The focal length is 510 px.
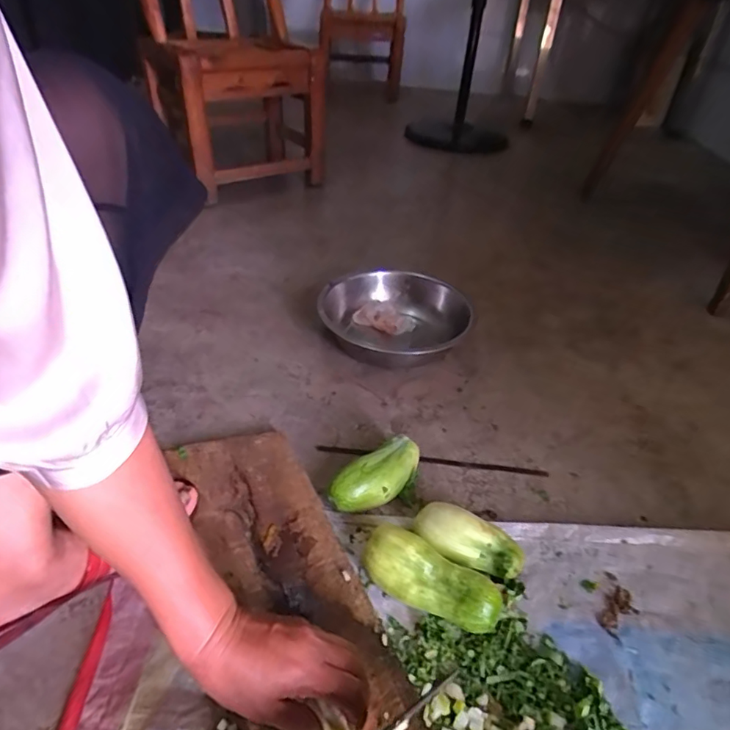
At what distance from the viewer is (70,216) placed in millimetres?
281

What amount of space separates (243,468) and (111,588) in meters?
0.18

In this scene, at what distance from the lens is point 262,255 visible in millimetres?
1098

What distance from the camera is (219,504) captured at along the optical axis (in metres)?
0.57

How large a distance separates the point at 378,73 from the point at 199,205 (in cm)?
244.5

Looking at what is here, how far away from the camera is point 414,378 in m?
0.81

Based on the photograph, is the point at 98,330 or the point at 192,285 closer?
the point at 98,330

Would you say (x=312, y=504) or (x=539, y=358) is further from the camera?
(x=539, y=358)

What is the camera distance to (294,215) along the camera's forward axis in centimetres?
124.5

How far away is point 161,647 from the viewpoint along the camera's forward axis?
1.546 feet

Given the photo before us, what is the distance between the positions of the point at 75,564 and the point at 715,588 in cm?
65.8

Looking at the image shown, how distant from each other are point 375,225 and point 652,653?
43.75 inches

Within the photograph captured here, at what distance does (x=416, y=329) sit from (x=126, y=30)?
0.99m

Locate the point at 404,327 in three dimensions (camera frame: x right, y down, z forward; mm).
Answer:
(67, -63, 879)

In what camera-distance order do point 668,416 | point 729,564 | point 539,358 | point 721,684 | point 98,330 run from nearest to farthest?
1. point 98,330
2. point 721,684
3. point 729,564
4. point 668,416
5. point 539,358

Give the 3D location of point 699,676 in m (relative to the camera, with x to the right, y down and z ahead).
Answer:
(0.320, 0.297, 0.491)

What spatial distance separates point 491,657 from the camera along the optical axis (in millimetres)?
479

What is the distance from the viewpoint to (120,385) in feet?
1.01

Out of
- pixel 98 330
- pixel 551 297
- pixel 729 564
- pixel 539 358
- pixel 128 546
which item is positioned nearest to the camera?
pixel 98 330

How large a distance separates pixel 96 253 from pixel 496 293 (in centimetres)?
91.1

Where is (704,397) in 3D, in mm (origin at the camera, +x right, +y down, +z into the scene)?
(552, 53, 835)

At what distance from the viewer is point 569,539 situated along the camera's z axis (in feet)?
1.94

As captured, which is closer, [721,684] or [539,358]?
[721,684]
